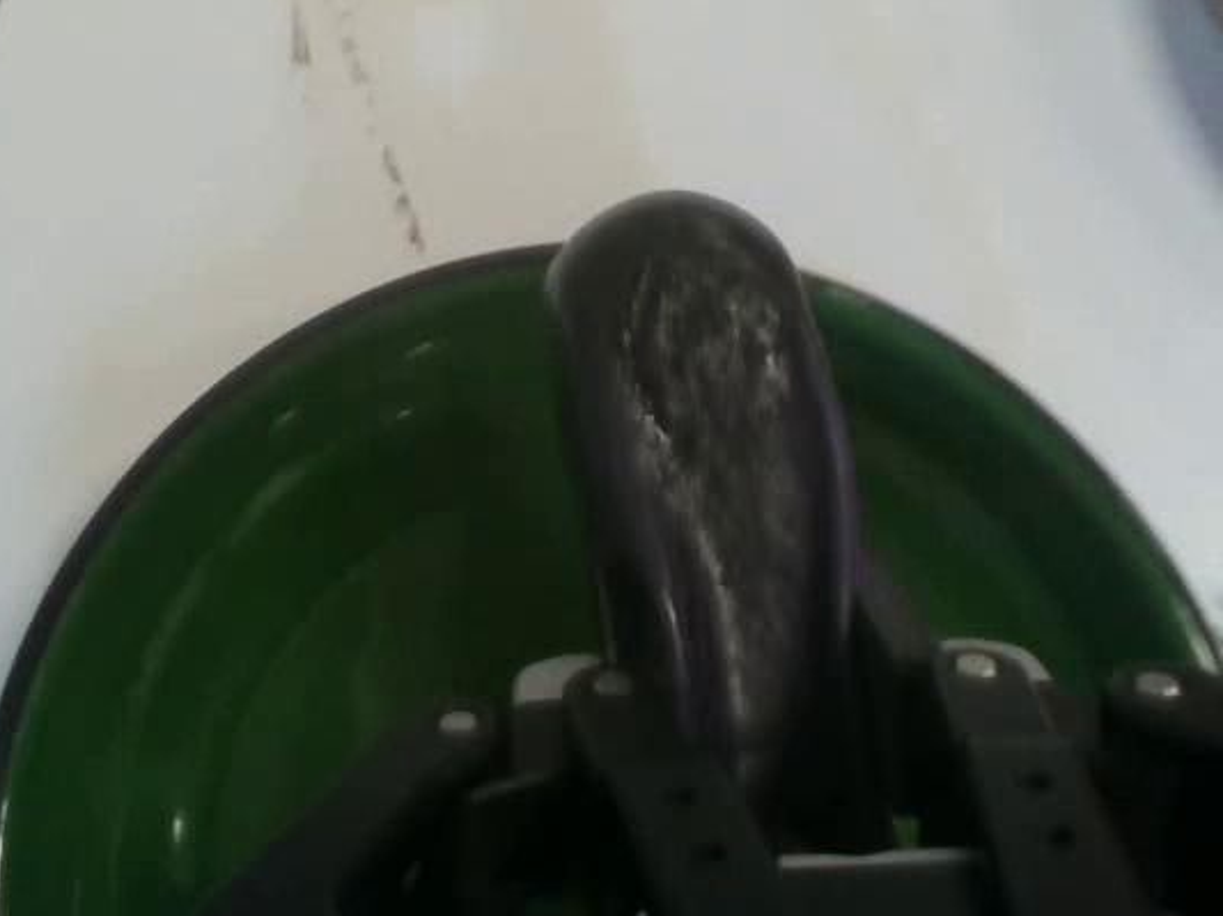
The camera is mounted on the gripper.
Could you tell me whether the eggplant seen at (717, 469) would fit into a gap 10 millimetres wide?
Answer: no
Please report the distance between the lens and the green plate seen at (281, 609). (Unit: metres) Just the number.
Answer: 0.275
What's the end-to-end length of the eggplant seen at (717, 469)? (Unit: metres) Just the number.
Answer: 0.076
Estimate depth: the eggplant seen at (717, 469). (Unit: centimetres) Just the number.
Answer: 16.5
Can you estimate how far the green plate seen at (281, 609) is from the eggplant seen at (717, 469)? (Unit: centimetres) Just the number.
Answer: 13.3
